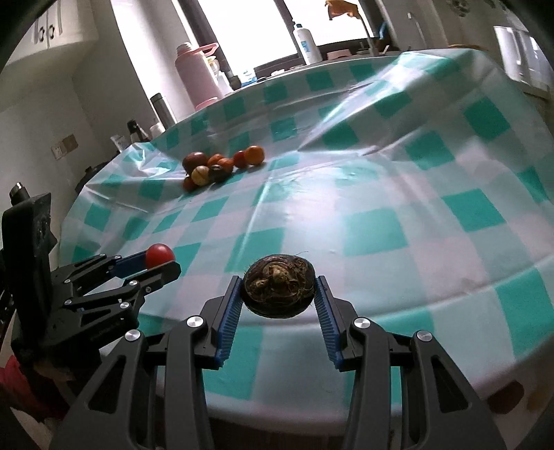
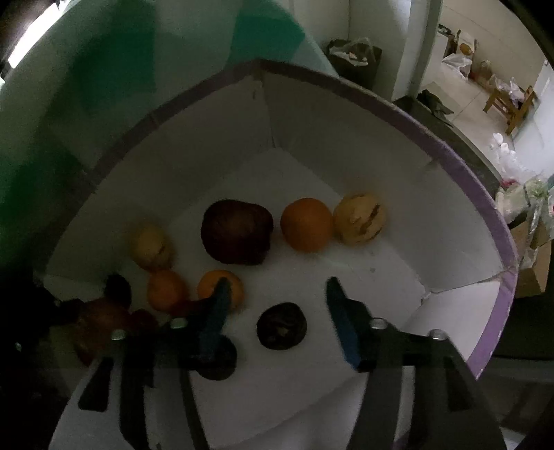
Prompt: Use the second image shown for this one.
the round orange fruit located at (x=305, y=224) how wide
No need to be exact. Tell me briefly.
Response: 0.04 m

